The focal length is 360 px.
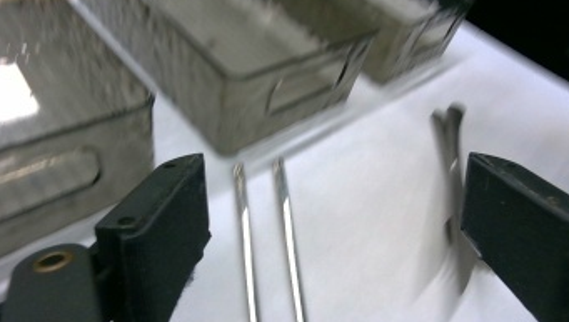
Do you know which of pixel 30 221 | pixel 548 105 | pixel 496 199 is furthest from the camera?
pixel 548 105

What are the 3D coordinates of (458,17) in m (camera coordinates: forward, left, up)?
(0.395, -0.198, 0.164)

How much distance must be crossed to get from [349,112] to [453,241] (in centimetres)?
14.4

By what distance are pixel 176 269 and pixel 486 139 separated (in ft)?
1.177

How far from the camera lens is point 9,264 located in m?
0.197

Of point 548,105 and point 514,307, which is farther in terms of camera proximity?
point 548,105

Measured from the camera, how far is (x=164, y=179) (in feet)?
0.274

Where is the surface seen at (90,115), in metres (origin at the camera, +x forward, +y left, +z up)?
(0.270, 0.141, 0.033)

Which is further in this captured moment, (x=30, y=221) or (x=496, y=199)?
(x=30, y=221)

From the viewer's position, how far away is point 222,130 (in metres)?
0.250

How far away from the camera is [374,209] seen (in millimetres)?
268

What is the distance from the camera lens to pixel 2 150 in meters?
0.153

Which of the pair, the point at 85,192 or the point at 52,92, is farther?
the point at 52,92

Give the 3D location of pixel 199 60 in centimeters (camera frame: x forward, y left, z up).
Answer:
(23.1, 5.4, 6.4)

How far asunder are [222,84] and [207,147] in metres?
0.069

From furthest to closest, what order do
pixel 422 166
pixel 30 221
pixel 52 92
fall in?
pixel 422 166, pixel 52 92, pixel 30 221

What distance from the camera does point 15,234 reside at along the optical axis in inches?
7.51

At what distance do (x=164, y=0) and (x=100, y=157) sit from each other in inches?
10.77

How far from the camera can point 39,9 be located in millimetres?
297

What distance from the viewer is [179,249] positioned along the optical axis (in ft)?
0.267

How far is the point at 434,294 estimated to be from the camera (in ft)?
0.764

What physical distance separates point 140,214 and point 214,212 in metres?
0.175

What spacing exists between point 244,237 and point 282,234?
2.5 cm
